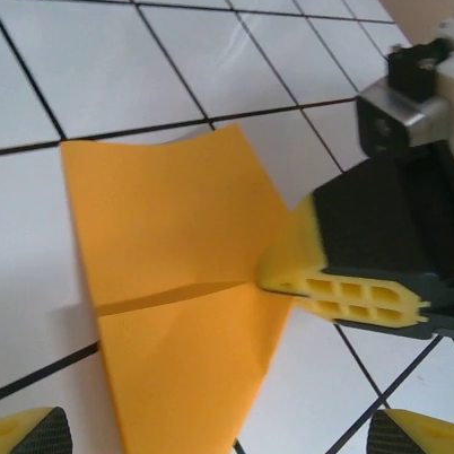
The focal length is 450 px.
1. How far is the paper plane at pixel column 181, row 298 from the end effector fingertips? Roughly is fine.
around 12 centimetres
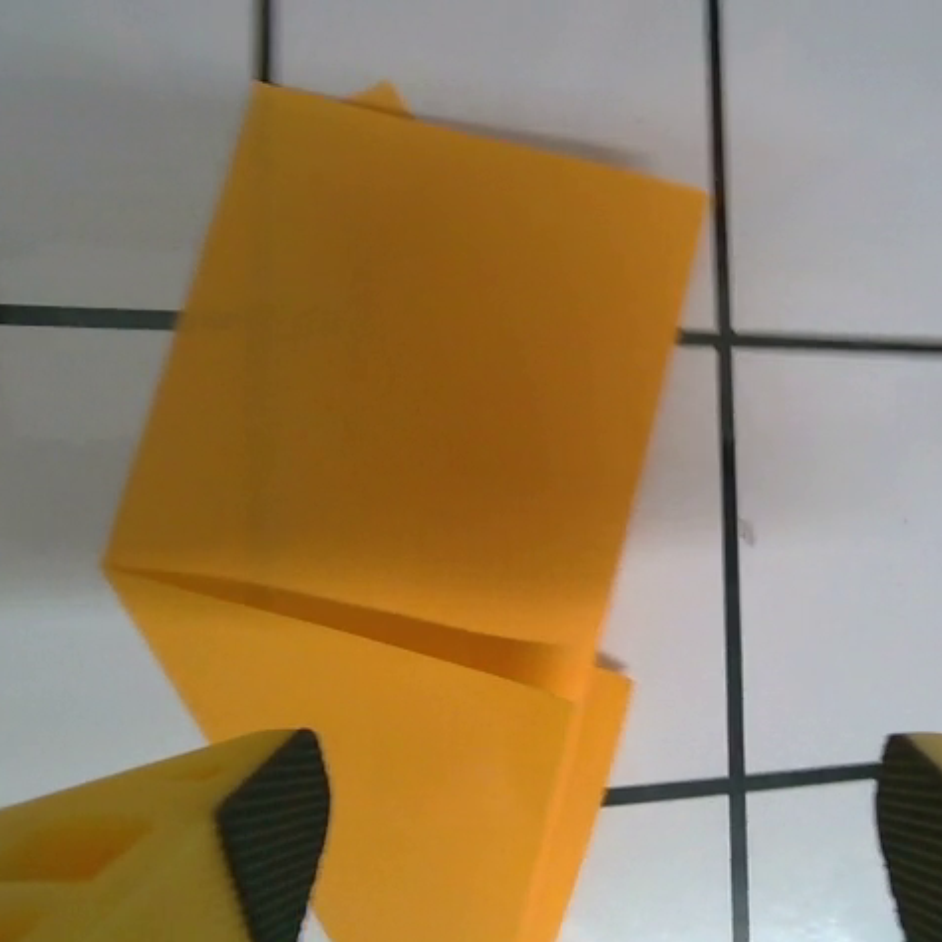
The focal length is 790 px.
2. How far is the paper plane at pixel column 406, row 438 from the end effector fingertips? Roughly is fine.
around 9 centimetres
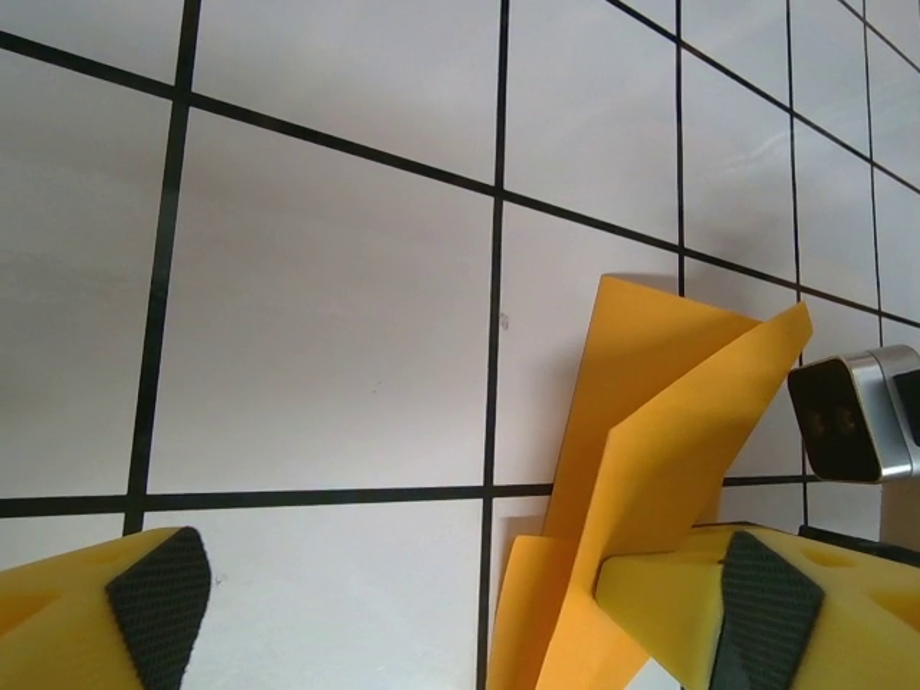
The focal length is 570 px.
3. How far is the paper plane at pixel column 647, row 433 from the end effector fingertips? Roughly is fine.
around 11 centimetres
